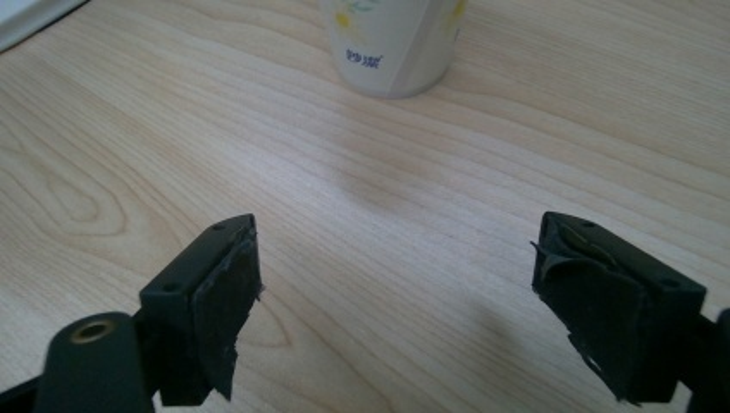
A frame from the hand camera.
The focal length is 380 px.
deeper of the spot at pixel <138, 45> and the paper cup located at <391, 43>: the spot at pixel <138, 45>
